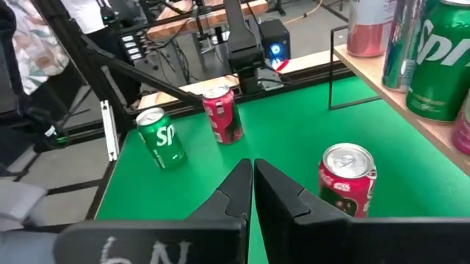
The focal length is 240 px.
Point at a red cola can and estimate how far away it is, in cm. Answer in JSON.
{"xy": [346, 167], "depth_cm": 27.2}
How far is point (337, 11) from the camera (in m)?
3.361
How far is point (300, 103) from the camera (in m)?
0.581
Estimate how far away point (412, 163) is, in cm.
39.1
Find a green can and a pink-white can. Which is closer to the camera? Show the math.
Green can: at (156, 127), depth ≈ 43.6 cm
Pink-white can: at (371, 12), depth ≈ 34.4 cm
Comparison: 34.4 < 43.6
Closer: pink-white can
